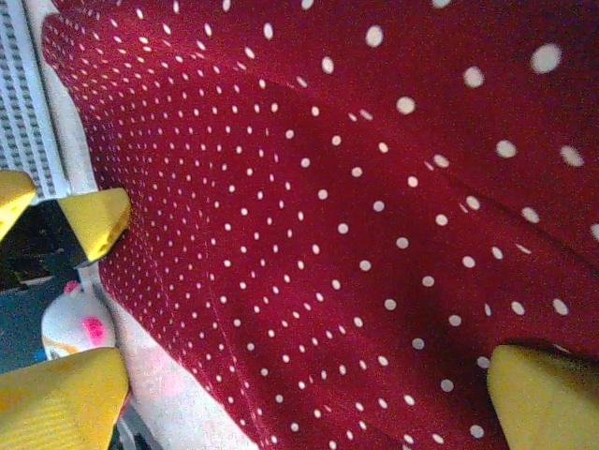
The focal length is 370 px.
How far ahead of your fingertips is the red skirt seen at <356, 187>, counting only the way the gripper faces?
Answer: Still 4.5 centimetres.
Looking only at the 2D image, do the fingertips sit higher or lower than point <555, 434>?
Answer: The fingertips are higher in the 2D image.
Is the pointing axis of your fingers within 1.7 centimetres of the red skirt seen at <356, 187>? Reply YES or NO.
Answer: NO
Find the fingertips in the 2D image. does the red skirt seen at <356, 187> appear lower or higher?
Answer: The red skirt seen at <356, 187> is higher in the 2D image.
